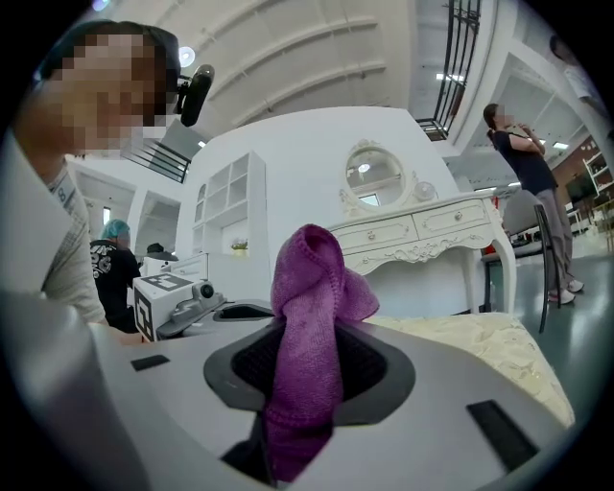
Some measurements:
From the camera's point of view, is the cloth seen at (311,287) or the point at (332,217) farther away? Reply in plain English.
In this photo, of the point at (332,217) and the cloth seen at (311,287), the more distant one is the point at (332,217).
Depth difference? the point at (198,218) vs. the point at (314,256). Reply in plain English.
The camera's distance to the point at (198,218) is greater than its distance to the point at (314,256) by 1.38 meters.
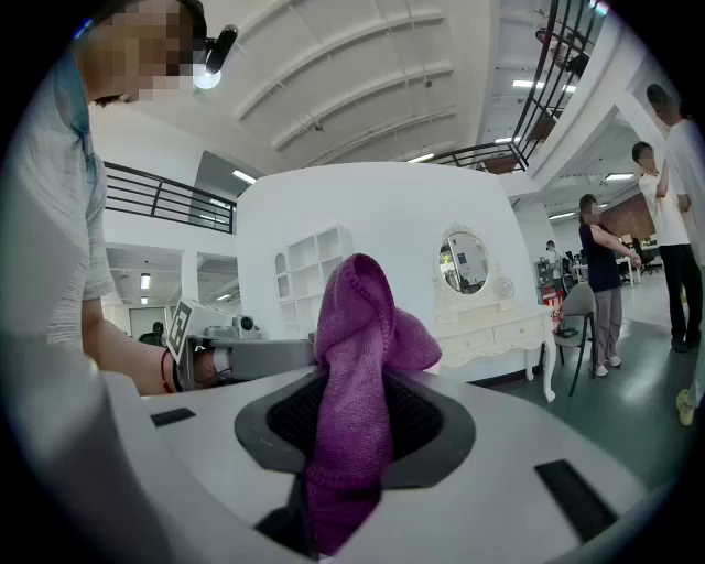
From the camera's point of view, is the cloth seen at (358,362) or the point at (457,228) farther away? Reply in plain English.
In this photo, of the point at (457,228) and the cloth seen at (358,362), the more distant one is the point at (457,228).
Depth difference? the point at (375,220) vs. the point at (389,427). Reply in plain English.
The camera's distance to the point at (375,220) is greater than its distance to the point at (389,427) by 1.62 meters.
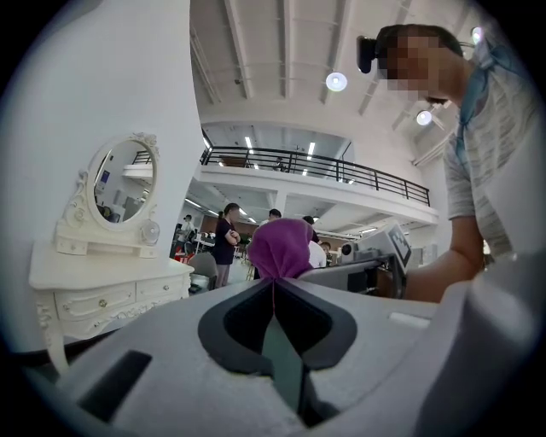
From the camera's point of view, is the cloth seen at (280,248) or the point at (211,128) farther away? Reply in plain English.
In this photo, of the point at (211,128) and the cloth seen at (280,248), the more distant one is the point at (211,128).
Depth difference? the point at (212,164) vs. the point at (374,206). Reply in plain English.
The camera's distance to the point at (212,164) is greater than its distance to the point at (374,206) by 0.83 meters.
